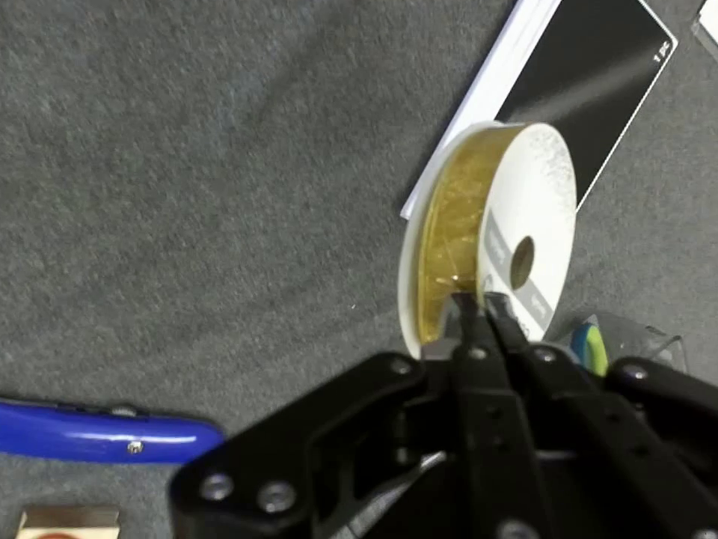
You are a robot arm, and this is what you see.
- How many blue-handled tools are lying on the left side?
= One
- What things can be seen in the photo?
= A black gripper, a spool of gold ribbon, a black and white package, a blue-handled object, a clear plastic item with blue and green in it, and part of a small tan item lie on or over a grey cloth surface.
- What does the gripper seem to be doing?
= Picking up a spool of ribbon
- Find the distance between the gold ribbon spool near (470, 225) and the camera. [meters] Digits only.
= 0.168
